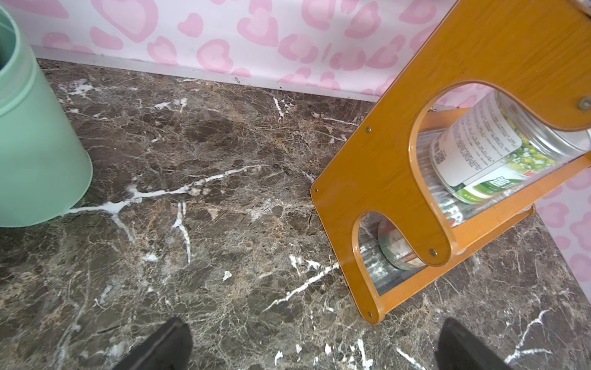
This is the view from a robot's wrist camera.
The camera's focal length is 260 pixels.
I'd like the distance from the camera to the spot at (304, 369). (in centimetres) 29.1 cm
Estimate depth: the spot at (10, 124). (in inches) 7.4 in
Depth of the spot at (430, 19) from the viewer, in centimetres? 44.6 cm
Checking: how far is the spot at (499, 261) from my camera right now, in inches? 18.6 in
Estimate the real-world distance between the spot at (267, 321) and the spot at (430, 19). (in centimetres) 52.5 cm
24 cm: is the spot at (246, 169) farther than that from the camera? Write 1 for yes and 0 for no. 1
